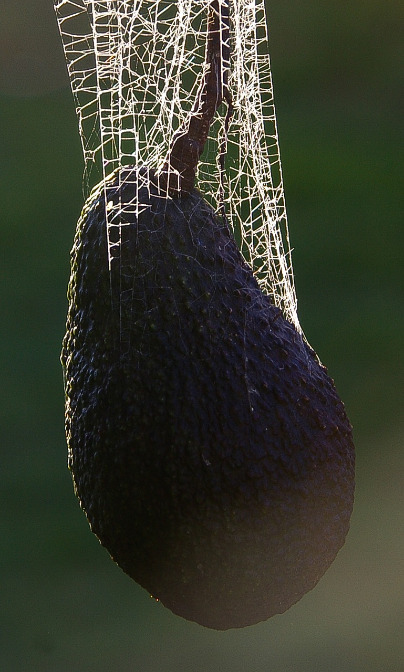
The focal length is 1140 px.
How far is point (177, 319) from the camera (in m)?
0.251
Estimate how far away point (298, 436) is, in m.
0.255
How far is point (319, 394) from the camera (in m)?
0.263
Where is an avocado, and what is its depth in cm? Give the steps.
Location: (196, 416)
Edge pixels: (119, 174), (263, 617)
Apparent span = sqrt((263 - 119)^2 + (617 - 174)^2) = 466 px
Physical span: about 10.4 cm
Depth = focal length * physical span / apparent span = 1140 * 10.4 / 466 = 25.4 cm
